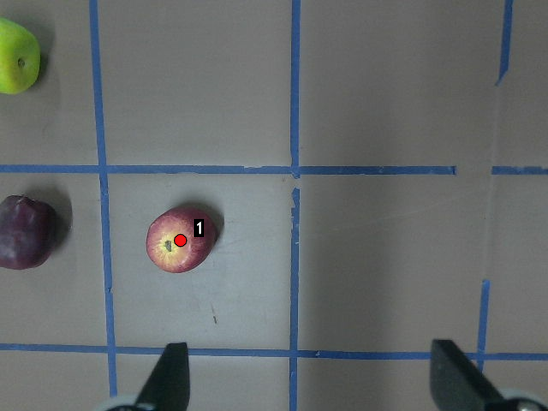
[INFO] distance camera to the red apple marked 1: 0.43 m.
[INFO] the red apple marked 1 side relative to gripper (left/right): Left.
